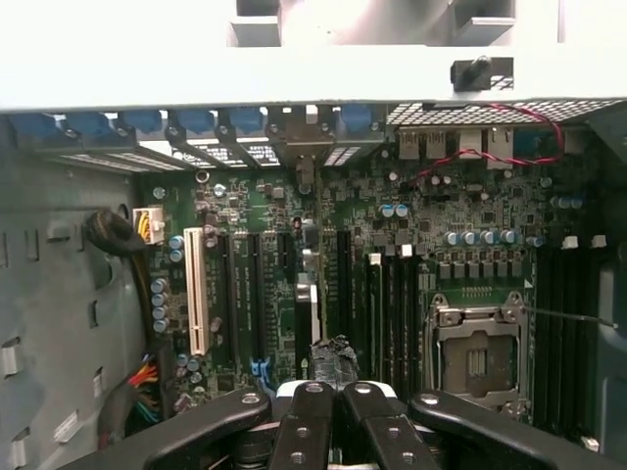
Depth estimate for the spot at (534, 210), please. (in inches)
About 10.7 inches from the camera.
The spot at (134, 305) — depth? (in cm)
I'd say 26.0 centimetres.
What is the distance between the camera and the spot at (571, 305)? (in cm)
The camera is 27.8 centimetres from the spot at (571, 305).
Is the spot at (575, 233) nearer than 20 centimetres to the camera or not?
No
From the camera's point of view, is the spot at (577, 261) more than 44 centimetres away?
No
